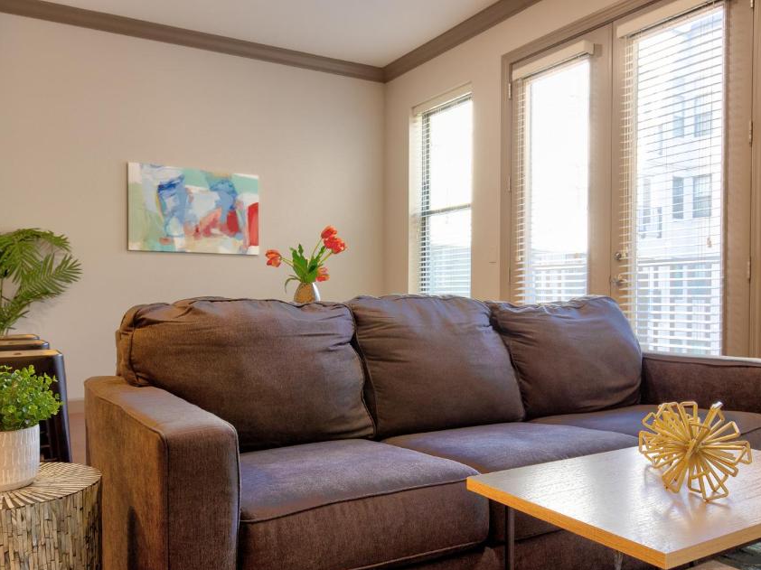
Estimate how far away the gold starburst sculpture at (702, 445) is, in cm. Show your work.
Edges: (638, 451), (751, 451)
Physical size ≈ 22.2 cm
Size in the image = 751 - 638 = 113 px
Focal length ≈ 660 px
Distance from the camera = focal length × physical size / size in the image = 660 × 22.2 / 113 = 129.7 cm
